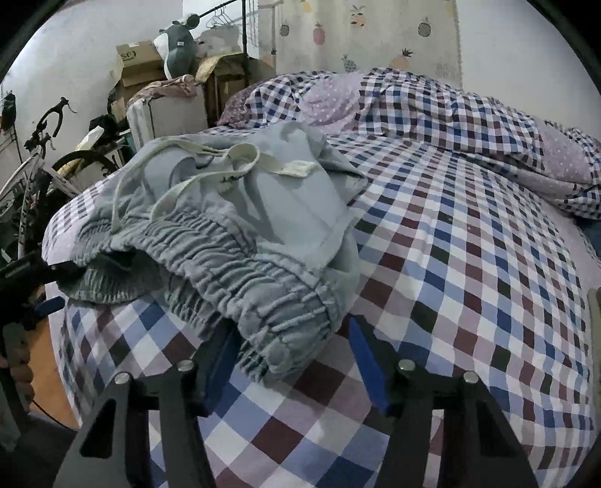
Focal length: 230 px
the point at [280, 274] camera range (cm): 12.4
camera range to the point at [234, 68] (cm): 102.0
the point at [422, 185]-the point at [421, 101] closer to camera: point at [422, 185]
closer to viewer the point at [215, 112] vs the point at [345, 80]: point at [345, 80]
